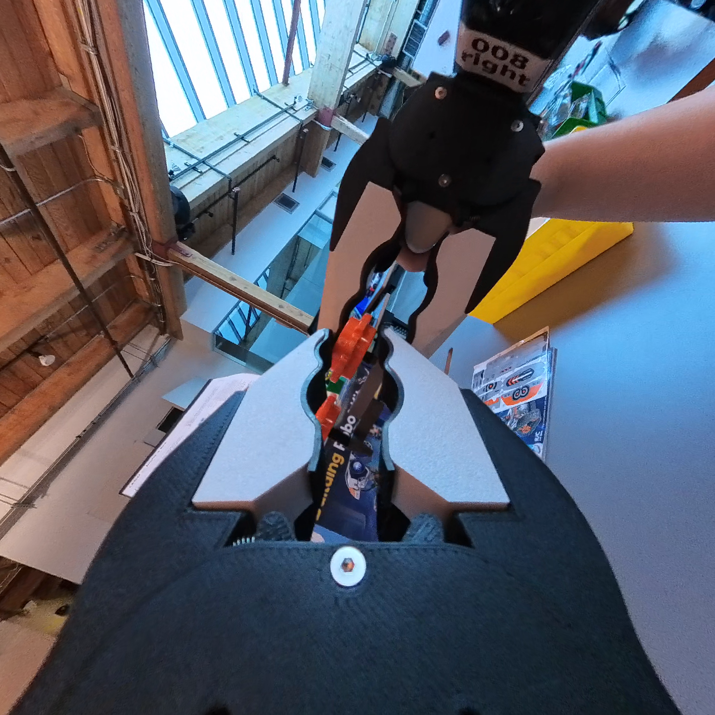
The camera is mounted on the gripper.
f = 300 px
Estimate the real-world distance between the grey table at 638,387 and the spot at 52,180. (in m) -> 3.717 m.
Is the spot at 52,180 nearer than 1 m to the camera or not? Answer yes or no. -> No.
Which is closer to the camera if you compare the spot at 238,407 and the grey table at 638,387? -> The spot at 238,407.
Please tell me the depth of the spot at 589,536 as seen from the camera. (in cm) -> 5.8 cm.
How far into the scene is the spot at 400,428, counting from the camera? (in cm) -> 8.1 cm.
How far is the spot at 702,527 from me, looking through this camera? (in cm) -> 21.5 cm.
